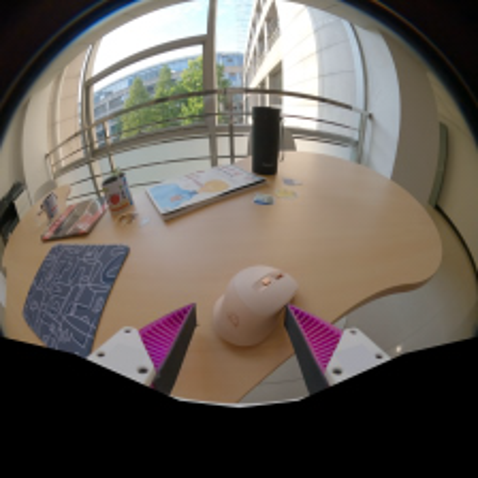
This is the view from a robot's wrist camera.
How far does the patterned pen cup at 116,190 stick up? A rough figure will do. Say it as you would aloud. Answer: Three inches
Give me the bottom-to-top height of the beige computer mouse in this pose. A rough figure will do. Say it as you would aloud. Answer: Two inches
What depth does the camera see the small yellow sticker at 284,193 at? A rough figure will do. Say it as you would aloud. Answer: Eighteen inches
